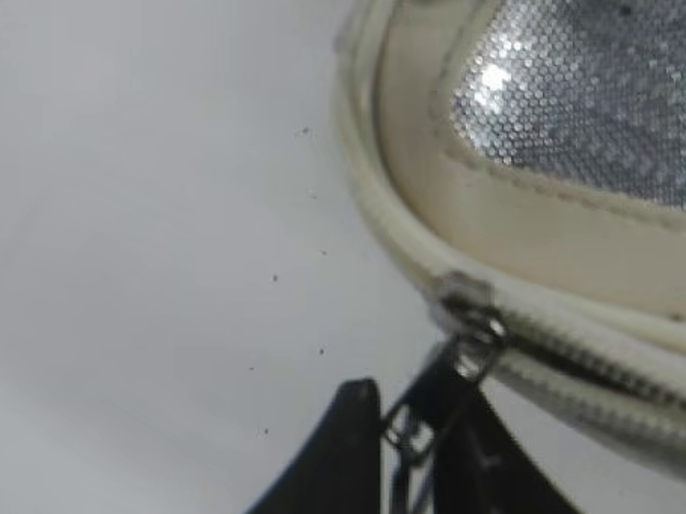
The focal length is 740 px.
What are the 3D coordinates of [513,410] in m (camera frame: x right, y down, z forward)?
(0.054, 0.049, 0.233)

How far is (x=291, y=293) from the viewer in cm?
27.3

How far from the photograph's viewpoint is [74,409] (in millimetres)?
293

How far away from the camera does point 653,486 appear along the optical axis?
213 millimetres

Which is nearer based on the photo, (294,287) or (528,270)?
(528,270)

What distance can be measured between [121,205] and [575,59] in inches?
9.35

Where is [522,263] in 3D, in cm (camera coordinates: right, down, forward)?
(2.4, 0.1, 9.7)

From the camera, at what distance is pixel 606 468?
21.9 centimetres

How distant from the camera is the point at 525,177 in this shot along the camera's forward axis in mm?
104

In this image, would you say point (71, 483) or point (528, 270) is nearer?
point (528, 270)

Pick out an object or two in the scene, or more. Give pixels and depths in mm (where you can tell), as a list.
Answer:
- zipper track (661,386): 87 mm
- silver slider (472,335)

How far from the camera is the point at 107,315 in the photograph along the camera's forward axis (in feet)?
0.982

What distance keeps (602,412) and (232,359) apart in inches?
7.73

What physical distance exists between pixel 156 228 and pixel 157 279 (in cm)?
2.2

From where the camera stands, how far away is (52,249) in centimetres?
31.9

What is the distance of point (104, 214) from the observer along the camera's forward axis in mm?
313

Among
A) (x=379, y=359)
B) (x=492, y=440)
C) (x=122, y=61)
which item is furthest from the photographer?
(x=122, y=61)

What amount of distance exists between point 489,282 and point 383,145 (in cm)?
2.9
